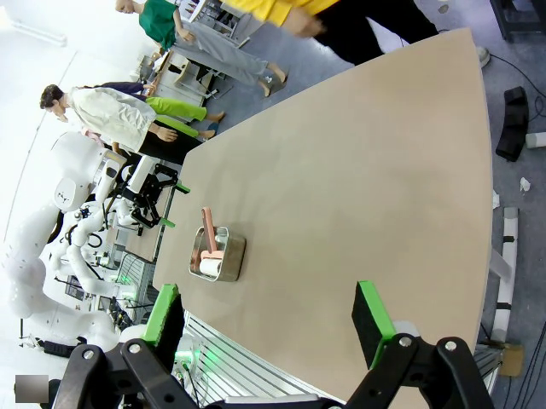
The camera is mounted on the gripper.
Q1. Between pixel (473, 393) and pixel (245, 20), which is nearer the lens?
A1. pixel (473, 393)

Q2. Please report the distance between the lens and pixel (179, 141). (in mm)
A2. ~1943 mm

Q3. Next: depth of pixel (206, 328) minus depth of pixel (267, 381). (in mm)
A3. ~301 mm

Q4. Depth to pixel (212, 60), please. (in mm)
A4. ~2406 mm

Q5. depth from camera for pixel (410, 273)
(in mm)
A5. ~370 mm

